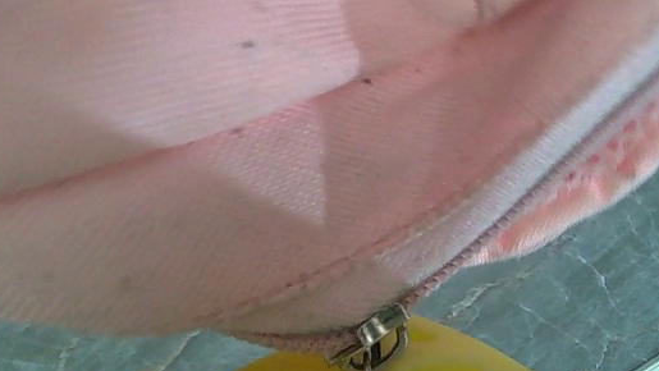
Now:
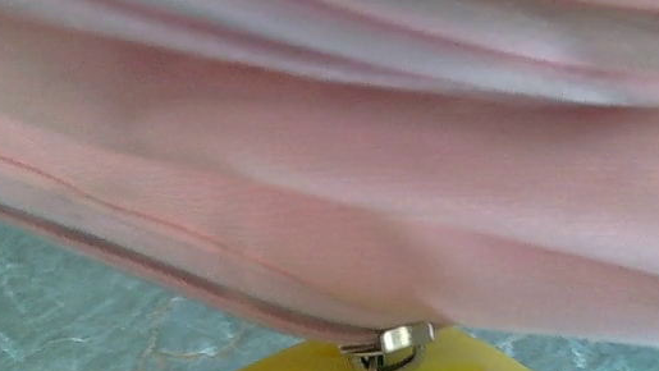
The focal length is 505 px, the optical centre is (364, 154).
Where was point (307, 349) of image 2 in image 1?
on the gripper
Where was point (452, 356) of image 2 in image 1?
on the gripper
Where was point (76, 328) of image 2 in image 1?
out of view
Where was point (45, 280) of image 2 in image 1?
out of view
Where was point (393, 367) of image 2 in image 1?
on the gripper
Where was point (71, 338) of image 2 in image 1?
out of view
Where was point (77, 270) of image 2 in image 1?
out of view
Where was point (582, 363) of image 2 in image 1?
out of view
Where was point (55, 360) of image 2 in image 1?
out of view
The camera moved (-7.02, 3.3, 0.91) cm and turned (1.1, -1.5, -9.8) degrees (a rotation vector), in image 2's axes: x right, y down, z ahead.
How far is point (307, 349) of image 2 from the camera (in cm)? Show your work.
Match in image 1: it moves with the camera, so can't triangulate
Depth ~ 7.9 cm
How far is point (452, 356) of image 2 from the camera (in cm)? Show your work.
Match in image 1: it moves with the camera, so can't triangulate
Depth ~ 7.4 cm
